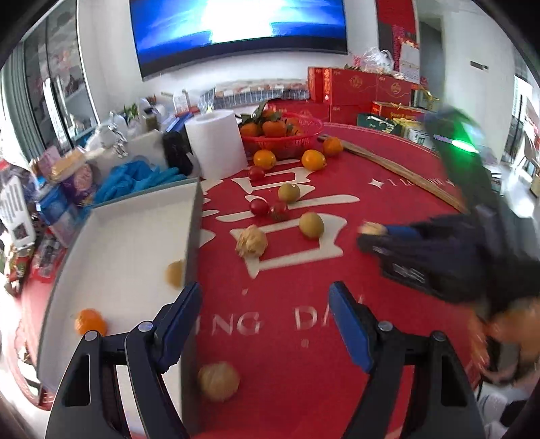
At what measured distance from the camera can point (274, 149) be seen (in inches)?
12.51

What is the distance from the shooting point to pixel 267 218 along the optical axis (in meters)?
0.246

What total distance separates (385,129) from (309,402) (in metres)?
1.418

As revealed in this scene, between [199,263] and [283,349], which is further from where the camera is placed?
[199,263]

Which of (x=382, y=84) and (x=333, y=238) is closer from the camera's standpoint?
(x=333, y=238)

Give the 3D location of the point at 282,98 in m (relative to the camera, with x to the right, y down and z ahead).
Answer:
(0.134, -1.025, 1.371)

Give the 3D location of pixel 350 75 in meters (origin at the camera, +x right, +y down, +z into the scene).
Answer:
(0.598, -1.090, 1.064)

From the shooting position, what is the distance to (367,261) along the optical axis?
0.189 meters

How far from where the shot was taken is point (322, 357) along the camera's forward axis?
13.3 cm

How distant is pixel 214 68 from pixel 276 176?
1.769m

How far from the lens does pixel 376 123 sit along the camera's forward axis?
1.073 metres

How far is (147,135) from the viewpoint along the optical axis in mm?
275

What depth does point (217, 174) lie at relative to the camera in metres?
0.315

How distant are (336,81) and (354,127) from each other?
102.1cm

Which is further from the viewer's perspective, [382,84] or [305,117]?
[382,84]

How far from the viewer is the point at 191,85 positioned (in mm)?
1439

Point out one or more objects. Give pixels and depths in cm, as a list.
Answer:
- paper roll [216, 145]: 28.2 cm
- white tray [128, 243]: 23.7 cm

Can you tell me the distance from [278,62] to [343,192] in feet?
6.047
